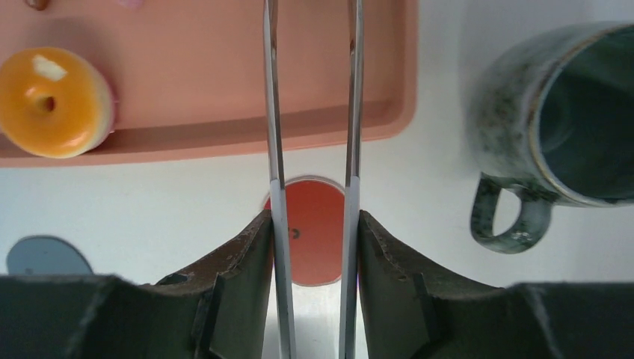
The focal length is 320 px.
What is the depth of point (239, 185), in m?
0.252
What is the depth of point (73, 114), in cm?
19.8
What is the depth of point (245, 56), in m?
0.217
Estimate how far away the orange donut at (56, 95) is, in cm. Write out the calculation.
Actual span ≈ 6.8 cm
Edges: (57, 48), (57, 158)
Apparent span = 158 − 48 = 110 px
Depth = focal length × actual span / apparent span = 320 × 6.8 / 110 = 19.8 cm
